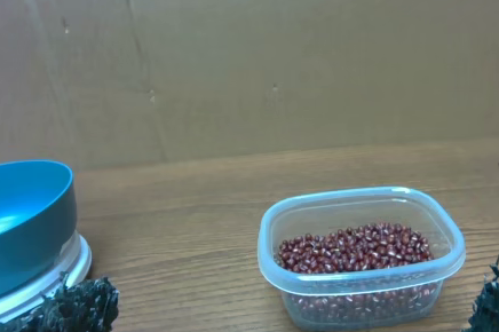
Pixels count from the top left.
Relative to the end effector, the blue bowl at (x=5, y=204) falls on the left.
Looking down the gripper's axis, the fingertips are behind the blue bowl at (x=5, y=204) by 264 mm.
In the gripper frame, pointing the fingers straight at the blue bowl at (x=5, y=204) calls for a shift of 313 mm to the left and 130 mm down.
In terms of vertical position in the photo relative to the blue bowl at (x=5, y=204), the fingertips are further down.
